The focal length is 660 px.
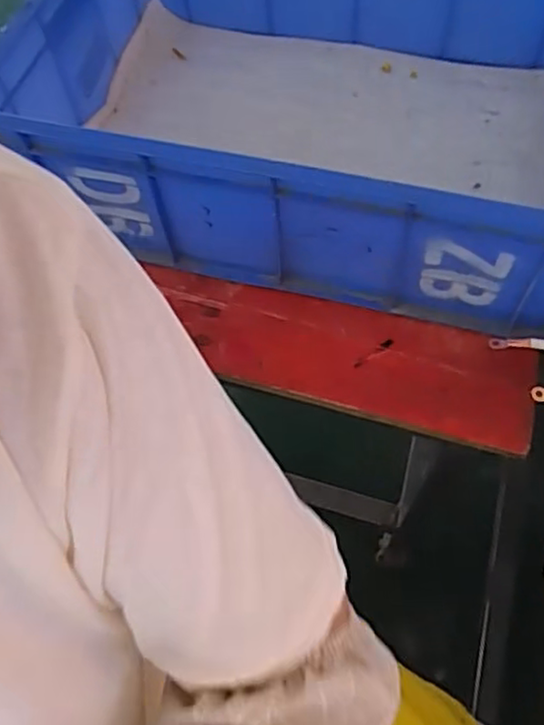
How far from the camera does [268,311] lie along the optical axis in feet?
2.297

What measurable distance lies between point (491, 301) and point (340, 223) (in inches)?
6.78

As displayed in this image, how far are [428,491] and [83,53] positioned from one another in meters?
1.031

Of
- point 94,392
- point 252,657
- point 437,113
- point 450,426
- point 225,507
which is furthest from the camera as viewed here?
point 437,113

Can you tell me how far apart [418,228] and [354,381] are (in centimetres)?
17.3

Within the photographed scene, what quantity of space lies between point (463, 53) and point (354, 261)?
409 millimetres

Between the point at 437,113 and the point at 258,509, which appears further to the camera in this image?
the point at 437,113

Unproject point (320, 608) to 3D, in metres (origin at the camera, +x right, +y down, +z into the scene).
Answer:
(0.020, 0.100, 0.292)

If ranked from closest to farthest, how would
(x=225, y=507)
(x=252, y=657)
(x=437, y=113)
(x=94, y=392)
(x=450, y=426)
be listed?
(x=94, y=392) < (x=225, y=507) < (x=252, y=657) < (x=450, y=426) < (x=437, y=113)

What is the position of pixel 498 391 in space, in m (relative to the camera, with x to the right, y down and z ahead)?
(0.214, 0.024, 0.634)

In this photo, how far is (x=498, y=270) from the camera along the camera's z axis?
593 mm

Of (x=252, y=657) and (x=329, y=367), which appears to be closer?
(x=252, y=657)

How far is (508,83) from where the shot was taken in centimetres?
80.8

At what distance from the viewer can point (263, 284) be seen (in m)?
0.703

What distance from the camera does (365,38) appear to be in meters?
0.846

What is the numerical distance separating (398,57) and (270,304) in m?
0.406

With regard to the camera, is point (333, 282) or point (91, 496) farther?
point (333, 282)

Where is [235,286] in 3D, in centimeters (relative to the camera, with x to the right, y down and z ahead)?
(-3.9, -8.4, 71.1)

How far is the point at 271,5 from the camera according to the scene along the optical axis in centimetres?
83.5

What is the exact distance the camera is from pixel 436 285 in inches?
25.38

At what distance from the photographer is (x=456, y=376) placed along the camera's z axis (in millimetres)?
657

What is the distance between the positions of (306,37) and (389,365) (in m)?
0.486

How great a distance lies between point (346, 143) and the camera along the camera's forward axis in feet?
2.695
